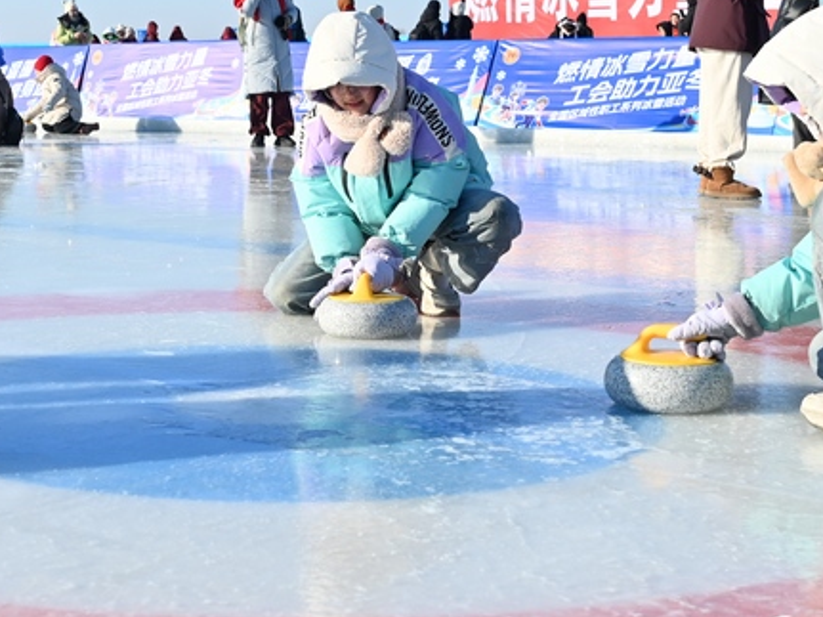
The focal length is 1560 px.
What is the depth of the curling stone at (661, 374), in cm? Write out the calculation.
Edges: (603, 374), (732, 374)
Actual span ≈ 26.1 cm
Span in the image = 732 − 603 = 129 px
Depth = focal length × actual span / span in the image = 1560 × 26.1 / 129 = 315.6 cm
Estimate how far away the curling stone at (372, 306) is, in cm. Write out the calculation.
Edges: (314, 310), (417, 310)
Actual span ≈ 27.2 cm
Span in the image = 417 − 314 = 103 px
Depth = focal length × actual span / span in the image = 1560 × 27.2 / 103 = 412.0 cm
